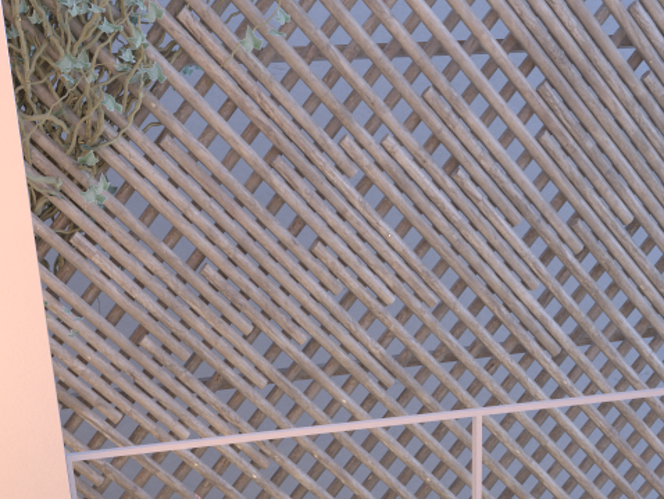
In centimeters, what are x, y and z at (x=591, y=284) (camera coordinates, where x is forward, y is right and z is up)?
(350, 74, -11)

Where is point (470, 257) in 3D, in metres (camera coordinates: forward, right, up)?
(3.36, 0.38, -0.03)

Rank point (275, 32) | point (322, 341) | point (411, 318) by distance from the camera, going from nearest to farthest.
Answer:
point (275, 32) → point (322, 341) → point (411, 318)

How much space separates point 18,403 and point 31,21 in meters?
1.72

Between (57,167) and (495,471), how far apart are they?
147 cm

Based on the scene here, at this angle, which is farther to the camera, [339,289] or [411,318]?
[411,318]

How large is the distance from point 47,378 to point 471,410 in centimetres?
59

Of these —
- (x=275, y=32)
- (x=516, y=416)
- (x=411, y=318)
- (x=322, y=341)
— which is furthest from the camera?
(x=411, y=318)

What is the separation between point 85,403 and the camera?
3029 mm

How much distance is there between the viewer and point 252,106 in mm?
3116

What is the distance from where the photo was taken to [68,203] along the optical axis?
116 inches

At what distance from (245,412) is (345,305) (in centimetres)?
134

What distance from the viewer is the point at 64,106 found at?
293 centimetres

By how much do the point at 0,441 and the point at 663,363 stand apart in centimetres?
266

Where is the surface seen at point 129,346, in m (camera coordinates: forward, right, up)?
(3.01, -0.51, -0.23)

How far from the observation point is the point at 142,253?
3.02 metres

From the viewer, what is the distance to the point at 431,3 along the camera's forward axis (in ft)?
11.0

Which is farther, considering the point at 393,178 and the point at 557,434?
the point at 557,434

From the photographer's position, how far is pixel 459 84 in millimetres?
4674

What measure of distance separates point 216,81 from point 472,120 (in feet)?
2.29

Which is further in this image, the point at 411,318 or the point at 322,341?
the point at 411,318

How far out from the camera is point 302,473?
319 cm

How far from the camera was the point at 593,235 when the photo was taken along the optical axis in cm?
350
